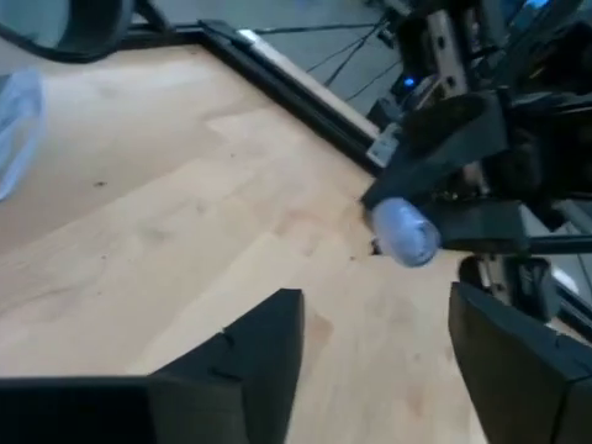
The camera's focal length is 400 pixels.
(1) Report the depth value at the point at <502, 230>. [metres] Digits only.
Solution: 0.187
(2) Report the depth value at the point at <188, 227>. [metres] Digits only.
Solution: 0.320
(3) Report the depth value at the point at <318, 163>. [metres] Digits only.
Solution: 0.496
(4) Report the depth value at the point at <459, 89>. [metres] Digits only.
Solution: 0.194
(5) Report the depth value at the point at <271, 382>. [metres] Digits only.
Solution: 0.074
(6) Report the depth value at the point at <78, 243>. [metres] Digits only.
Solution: 0.265
